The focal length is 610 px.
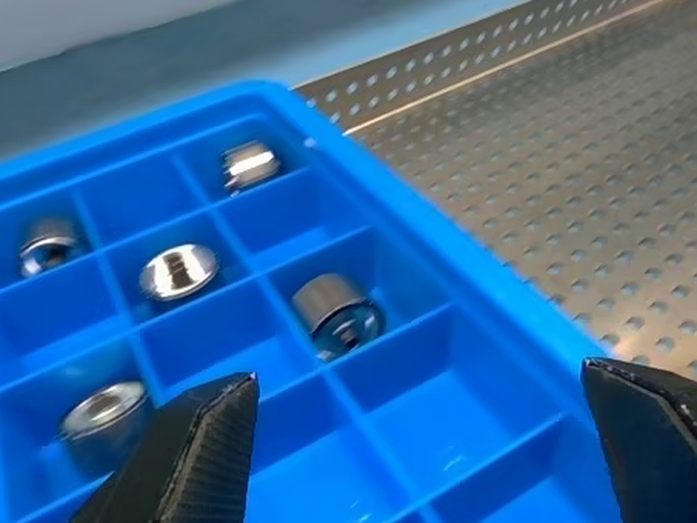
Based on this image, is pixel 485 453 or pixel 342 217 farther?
pixel 342 217

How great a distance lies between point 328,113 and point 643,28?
25.8 cm

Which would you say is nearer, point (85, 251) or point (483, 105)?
point (85, 251)

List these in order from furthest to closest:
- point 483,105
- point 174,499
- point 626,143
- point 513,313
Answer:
point 483,105, point 626,143, point 513,313, point 174,499

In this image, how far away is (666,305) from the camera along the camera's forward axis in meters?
0.256

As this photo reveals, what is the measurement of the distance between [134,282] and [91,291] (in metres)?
0.018

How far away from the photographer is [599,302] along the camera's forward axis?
10.33 inches

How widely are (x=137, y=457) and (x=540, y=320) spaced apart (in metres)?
0.135

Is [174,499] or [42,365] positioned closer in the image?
[174,499]

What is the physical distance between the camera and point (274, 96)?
0.312 meters

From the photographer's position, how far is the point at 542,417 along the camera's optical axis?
18.5cm

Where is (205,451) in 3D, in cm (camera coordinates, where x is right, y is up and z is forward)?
(-1.9, -2.5, 7.7)

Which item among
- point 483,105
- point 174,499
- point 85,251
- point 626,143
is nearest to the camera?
point 174,499

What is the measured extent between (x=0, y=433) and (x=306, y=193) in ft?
0.534

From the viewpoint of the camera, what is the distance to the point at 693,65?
41.0cm

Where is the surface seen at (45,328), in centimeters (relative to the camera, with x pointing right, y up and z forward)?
(-13.2, -2.9, 26.3)

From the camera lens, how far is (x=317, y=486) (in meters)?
0.203

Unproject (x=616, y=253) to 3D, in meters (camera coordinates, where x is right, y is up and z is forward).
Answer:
(0.127, 0.004, 0.285)

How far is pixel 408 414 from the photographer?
22.1 centimetres

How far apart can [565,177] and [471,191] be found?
0.173 ft

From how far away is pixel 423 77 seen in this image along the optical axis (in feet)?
1.363

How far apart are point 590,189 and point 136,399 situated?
0.822ft

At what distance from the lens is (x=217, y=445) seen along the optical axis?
0.272 ft
